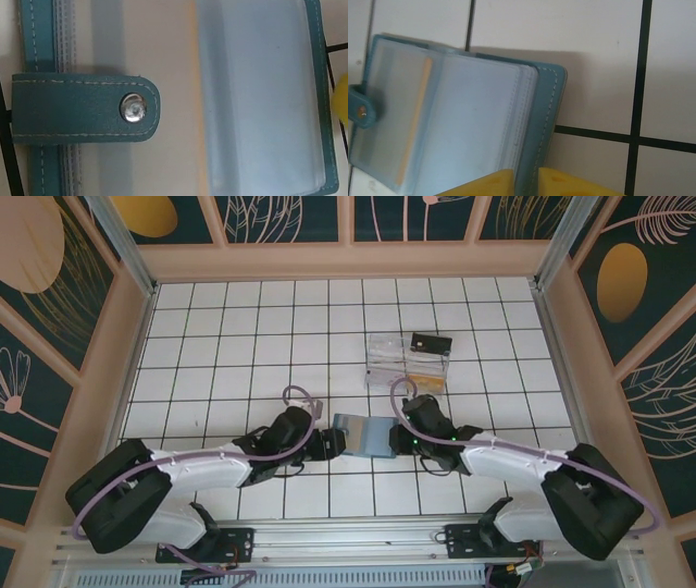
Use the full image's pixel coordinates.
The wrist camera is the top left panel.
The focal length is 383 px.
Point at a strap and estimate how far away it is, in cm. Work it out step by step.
Location: (85, 120)
Edges: (11, 109), (160, 109)
Span in pixels = 160 - 11 = 149 px
True span ≈ 4.9 cm
Distance = focal length × true span / span in pixels = 383 × 4.9 / 149 = 12.6 cm
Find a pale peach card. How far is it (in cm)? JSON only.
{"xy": [169, 165], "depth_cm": 14.1}
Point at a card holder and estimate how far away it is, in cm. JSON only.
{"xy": [183, 99], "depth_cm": 14.8}
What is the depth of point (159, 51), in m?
0.14
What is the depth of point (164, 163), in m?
0.14
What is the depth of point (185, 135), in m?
0.15
